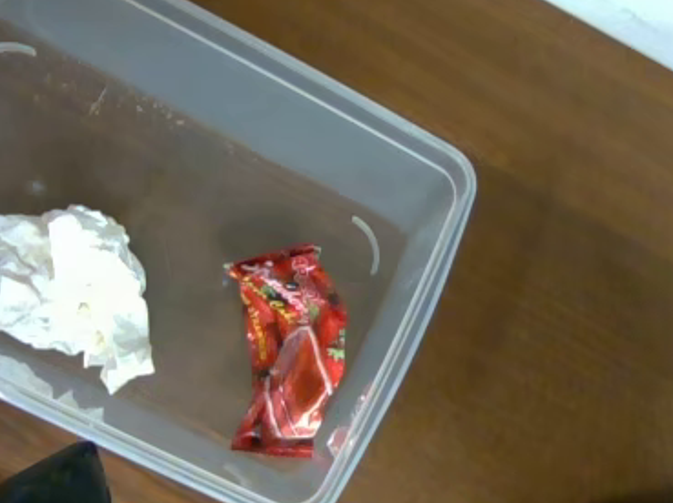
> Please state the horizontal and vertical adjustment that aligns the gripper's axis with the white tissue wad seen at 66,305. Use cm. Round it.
To line the gripper up with the white tissue wad seen at 66,305 in its own frame, it should move 17 cm to the left and 8 cm down.
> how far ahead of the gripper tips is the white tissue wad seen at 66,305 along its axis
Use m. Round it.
That'd be 0.19 m.
